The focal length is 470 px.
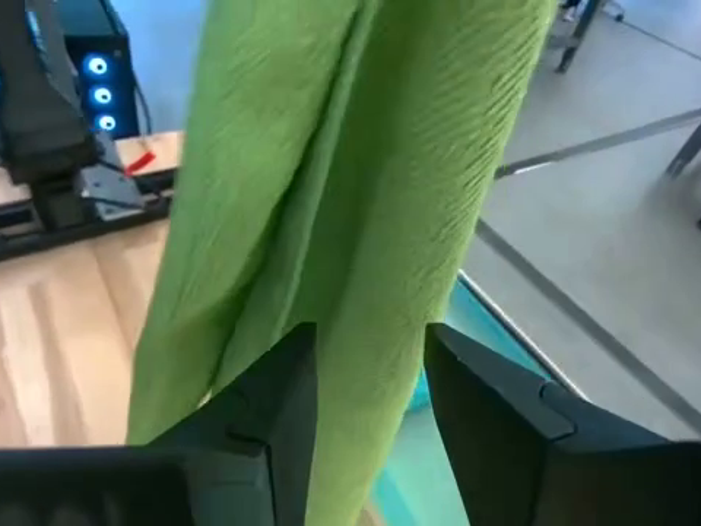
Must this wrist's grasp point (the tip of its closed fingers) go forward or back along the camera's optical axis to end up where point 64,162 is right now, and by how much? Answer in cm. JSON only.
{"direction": "forward", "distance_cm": 35.3}

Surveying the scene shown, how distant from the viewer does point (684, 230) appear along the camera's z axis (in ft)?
7.742

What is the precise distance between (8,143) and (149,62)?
7.868ft

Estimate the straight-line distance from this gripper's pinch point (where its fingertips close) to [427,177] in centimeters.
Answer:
3.8

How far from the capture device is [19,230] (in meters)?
0.517

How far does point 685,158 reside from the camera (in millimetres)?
2698

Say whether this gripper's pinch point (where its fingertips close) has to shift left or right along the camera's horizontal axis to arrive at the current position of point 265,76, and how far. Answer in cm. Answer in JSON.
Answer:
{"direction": "left", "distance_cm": 2.6}

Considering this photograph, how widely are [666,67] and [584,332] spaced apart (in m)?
3.028

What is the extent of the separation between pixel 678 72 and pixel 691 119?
0.788 m

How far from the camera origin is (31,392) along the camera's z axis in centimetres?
41.2

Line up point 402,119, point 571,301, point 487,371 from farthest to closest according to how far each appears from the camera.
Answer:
point 571,301 → point 402,119 → point 487,371

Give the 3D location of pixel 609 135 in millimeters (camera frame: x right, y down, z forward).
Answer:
(1536, -759, 2848)

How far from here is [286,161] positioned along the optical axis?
107 mm

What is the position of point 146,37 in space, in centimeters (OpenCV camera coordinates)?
(-116.2, -128.6, 267.1)

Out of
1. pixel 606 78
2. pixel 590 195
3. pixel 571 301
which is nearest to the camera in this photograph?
pixel 571 301

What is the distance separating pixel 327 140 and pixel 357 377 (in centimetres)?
6.1

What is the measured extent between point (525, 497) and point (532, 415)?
0.011 m

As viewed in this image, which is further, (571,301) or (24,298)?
(571,301)

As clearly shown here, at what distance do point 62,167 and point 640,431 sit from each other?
53.3cm

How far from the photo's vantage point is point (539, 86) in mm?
3148

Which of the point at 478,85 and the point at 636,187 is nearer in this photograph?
the point at 478,85

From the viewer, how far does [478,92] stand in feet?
0.318

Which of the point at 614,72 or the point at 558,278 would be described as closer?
the point at 558,278

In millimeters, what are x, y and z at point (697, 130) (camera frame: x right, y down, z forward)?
(1890, -721, 2620)

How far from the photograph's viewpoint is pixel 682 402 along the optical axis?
1635mm

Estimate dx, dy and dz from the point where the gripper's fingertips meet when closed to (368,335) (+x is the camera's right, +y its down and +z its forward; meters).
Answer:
(-0.003, 0.000, 0.012)

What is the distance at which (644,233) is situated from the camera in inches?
89.90
